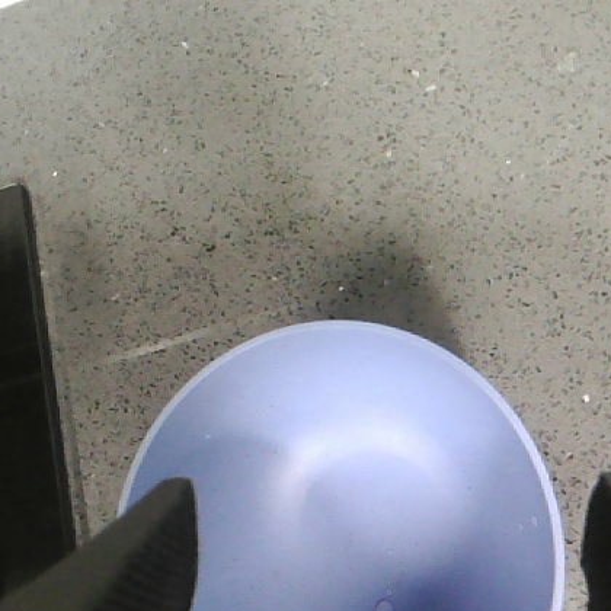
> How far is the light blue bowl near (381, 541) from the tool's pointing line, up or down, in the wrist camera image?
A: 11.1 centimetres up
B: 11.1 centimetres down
B: 11.1 centimetres down
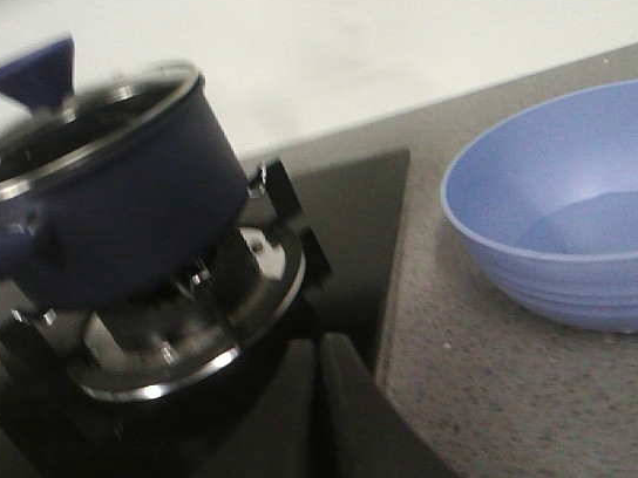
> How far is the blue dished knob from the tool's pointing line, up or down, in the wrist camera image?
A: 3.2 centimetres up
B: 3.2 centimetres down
A: 3.2 centimetres up
